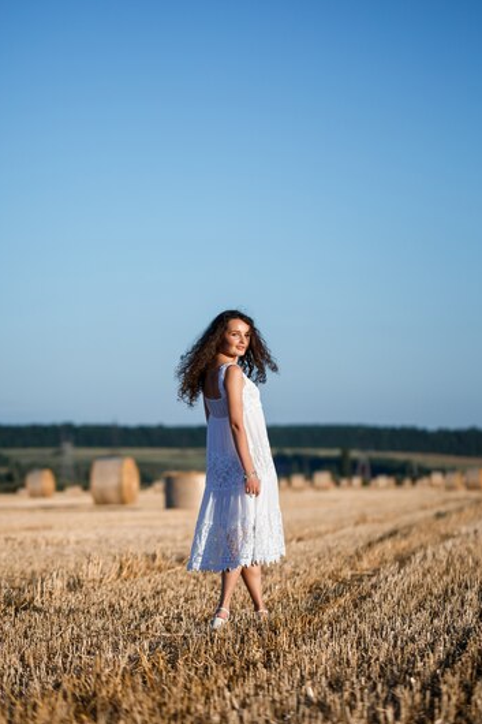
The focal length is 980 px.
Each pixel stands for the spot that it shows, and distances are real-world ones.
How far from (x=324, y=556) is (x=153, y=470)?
190ft

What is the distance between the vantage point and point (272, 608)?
21.2ft

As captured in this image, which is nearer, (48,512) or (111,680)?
(111,680)

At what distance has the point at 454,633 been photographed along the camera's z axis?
5.25 metres

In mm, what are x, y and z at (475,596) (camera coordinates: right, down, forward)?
(1591, 1588, 6660)

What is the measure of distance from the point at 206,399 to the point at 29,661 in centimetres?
237

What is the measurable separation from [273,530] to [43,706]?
2.88 metres

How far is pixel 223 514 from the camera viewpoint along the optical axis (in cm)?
637

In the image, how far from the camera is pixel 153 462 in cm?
7370

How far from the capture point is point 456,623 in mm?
5525

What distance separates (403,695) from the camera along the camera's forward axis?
148 inches

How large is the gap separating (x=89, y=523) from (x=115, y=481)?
350 inches

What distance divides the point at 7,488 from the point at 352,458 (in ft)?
142

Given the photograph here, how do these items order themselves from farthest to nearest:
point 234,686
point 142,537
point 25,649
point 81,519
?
1. point 81,519
2. point 142,537
3. point 25,649
4. point 234,686

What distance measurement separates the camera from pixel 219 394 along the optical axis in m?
6.44

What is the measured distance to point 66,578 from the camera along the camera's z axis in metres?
7.92

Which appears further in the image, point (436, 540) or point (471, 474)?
point (471, 474)

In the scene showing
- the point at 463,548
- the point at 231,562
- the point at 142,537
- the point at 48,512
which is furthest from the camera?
the point at 48,512

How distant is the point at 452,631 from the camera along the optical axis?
208 inches

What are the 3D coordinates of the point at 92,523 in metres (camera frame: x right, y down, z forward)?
(-2.73, 2.97, 17.94)

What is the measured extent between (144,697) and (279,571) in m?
4.77

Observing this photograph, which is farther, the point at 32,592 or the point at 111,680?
the point at 32,592

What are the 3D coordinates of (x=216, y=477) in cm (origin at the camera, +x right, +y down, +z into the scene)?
(-16, 76, 646)
